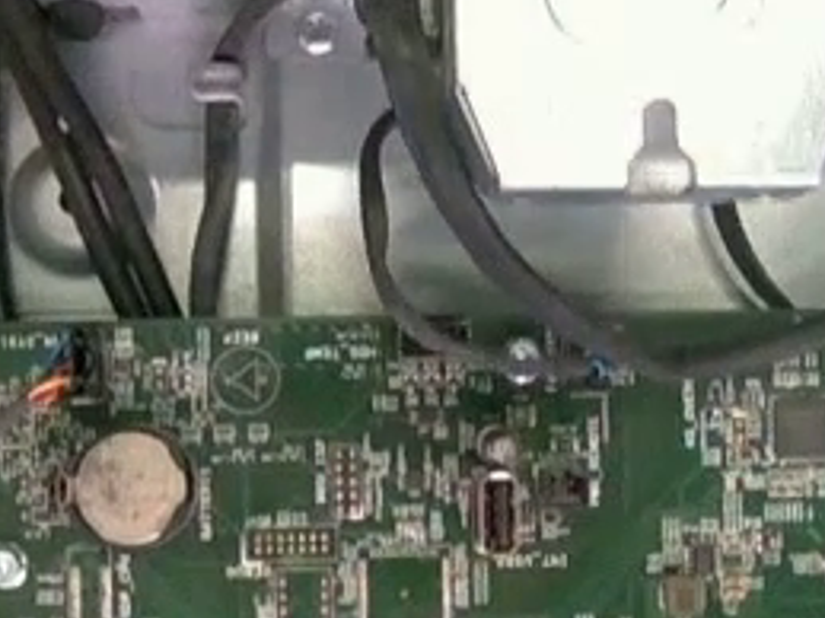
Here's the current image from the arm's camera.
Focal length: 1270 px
Suppose the camera sits at the origin with axes x right, y down, z forward. Where, in centimeters, is the coin battery?
-5.0, 2.2, 22.3
